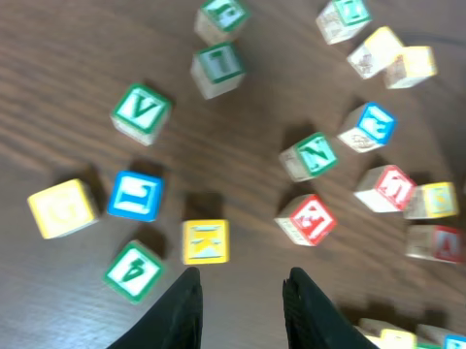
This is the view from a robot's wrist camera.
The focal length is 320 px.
The along-axis distance from the fingertips to the butterfly block near (134, 272) works out to 9 centimeters.
To reach the blue block near (134, 204), the hand has to go left.
Laterally, the butterfly block near (134, 272) lies away from the gripper tips by 7 centimeters left.
